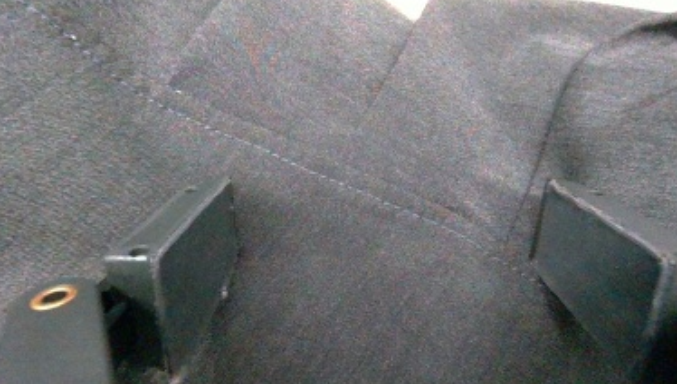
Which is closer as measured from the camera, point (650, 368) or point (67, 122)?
point (650, 368)

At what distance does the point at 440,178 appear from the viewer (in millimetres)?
99

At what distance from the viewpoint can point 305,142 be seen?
4.02 inches

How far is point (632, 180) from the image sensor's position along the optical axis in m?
0.089

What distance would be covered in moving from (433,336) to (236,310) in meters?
0.044

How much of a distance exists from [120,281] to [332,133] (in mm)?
60

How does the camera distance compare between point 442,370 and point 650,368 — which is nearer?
point 650,368

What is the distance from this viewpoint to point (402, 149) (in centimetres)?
10.2

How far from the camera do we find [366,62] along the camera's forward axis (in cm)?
11.5

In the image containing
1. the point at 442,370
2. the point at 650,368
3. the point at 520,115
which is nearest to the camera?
the point at 650,368

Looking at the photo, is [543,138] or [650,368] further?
[543,138]

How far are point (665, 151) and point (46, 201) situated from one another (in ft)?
0.512

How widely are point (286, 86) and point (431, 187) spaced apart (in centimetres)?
4.8

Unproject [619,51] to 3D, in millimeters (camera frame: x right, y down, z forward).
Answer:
(77, -39, 105)

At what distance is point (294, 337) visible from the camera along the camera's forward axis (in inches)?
3.40

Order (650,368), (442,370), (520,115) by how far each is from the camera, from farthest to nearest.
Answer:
(520,115)
(442,370)
(650,368)

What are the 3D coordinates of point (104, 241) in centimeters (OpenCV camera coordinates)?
(-5.4, 1.2, 9.2)

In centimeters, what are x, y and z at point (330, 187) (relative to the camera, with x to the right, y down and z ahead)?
(-0.2, -0.1, 9.9)

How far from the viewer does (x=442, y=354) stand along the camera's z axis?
0.087 m

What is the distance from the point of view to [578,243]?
79 mm

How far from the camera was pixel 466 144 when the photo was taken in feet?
0.336

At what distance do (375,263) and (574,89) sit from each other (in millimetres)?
72
